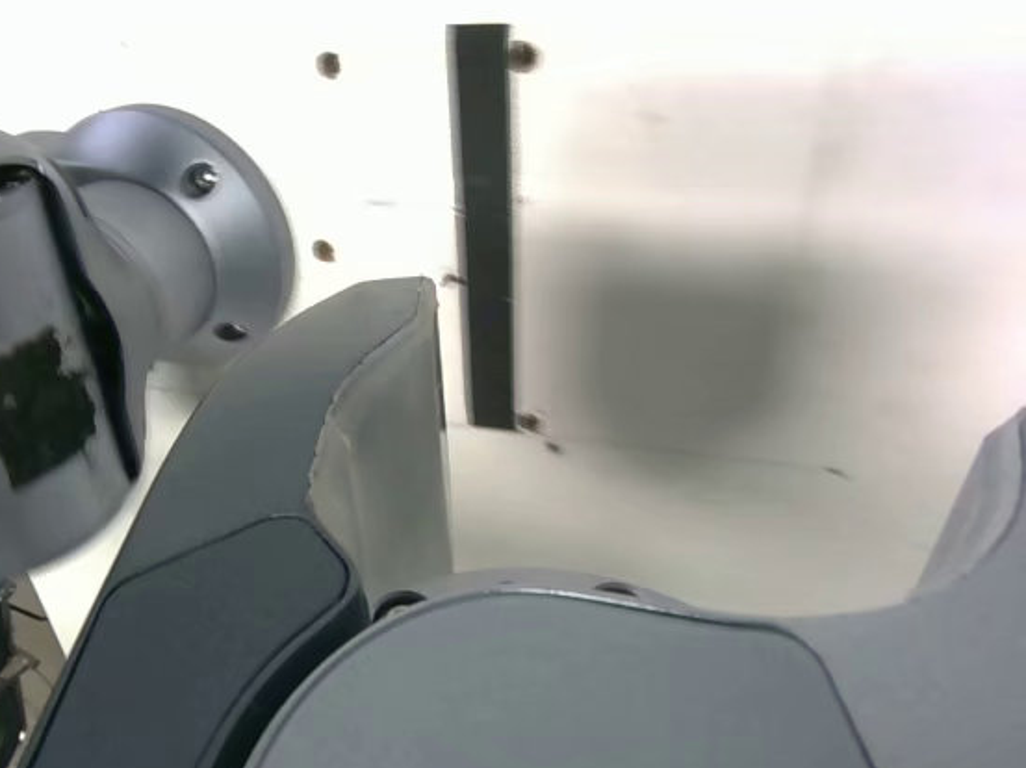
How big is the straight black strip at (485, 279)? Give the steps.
Physical size ≈ 14.8 cm
Opposite edges: (477, 25), (491, 427)
Size in the image = √((491 - 477)² + (427 - 25)²) = 402 px
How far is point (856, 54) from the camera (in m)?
0.197
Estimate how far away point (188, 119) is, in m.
0.256
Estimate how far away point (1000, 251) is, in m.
0.211
